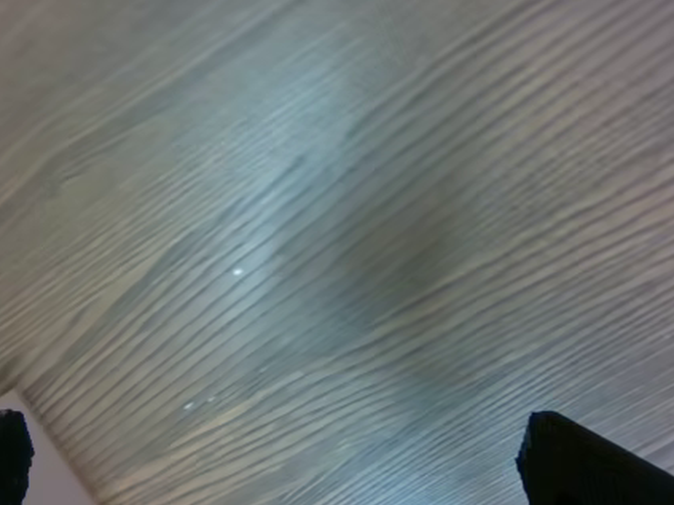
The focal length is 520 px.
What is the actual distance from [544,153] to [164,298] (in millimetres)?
270

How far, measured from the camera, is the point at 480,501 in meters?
0.372

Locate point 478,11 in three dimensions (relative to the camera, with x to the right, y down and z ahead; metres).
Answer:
(0.087, -0.151, 0.336)

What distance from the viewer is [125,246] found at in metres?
0.353

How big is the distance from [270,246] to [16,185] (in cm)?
19.2

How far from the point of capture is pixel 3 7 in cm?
33.5

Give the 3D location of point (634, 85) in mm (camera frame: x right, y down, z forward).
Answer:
(180, -103, 341)

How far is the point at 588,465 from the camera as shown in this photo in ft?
0.263

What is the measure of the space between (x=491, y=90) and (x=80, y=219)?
0.957ft

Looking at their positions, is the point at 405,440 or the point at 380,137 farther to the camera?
the point at 405,440

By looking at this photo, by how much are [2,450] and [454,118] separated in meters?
0.317

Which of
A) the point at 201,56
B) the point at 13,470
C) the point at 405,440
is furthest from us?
the point at 405,440

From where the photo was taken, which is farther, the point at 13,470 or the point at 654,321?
the point at 654,321

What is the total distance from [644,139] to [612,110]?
0.026 m

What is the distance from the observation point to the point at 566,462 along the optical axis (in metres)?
0.086

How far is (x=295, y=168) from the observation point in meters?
0.347

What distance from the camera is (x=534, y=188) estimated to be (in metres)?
0.348

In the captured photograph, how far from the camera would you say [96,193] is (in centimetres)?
34.9

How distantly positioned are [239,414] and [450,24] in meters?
0.298

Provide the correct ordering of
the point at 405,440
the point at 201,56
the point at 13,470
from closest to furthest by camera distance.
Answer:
the point at 13,470 → the point at 201,56 → the point at 405,440

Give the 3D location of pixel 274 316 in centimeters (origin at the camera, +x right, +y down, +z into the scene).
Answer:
(-4.4, 4.4, 35.8)

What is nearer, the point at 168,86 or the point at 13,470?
the point at 13,470

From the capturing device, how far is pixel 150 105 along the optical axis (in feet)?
1.125
